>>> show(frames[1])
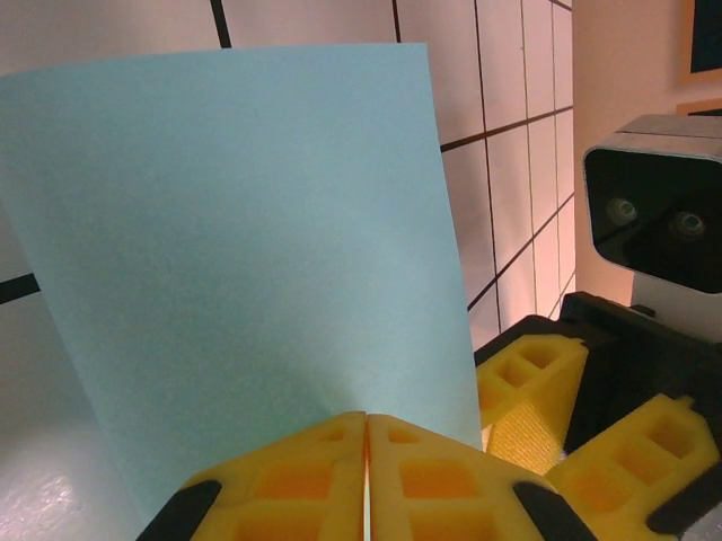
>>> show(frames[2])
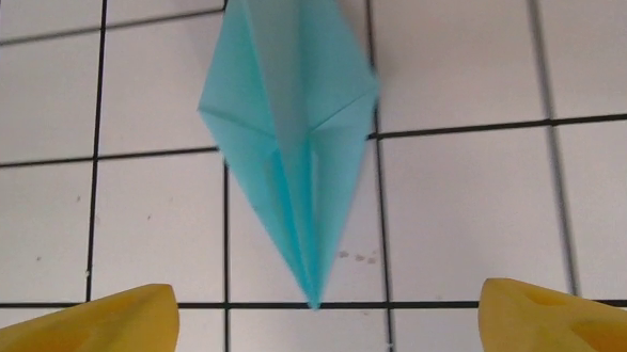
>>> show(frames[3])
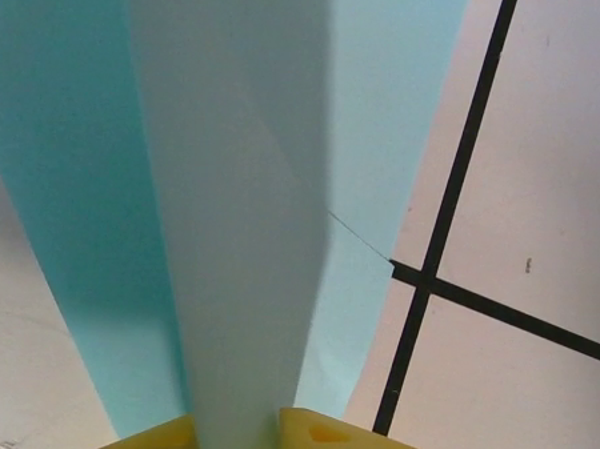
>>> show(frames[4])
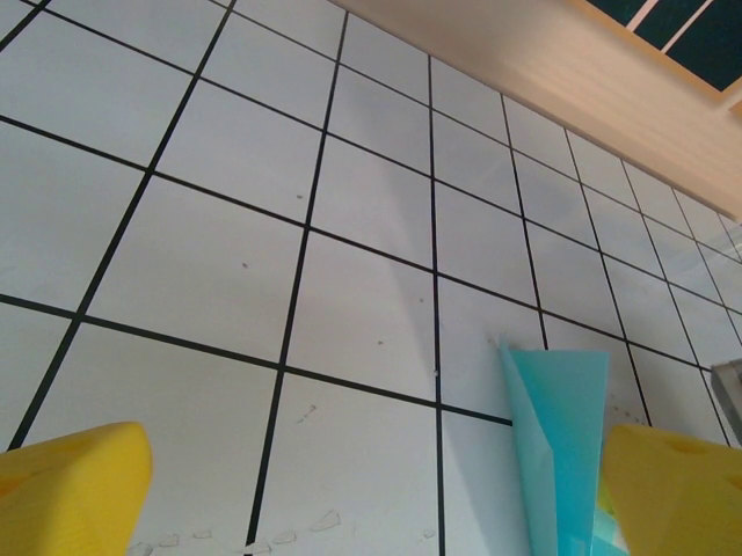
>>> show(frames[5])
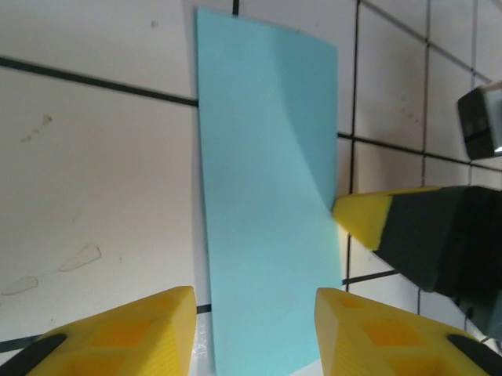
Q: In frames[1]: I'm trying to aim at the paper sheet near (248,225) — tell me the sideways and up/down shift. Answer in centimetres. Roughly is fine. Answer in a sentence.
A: The move is 2 cm to the left and 4 cm up.
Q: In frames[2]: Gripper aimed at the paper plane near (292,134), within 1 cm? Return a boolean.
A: false
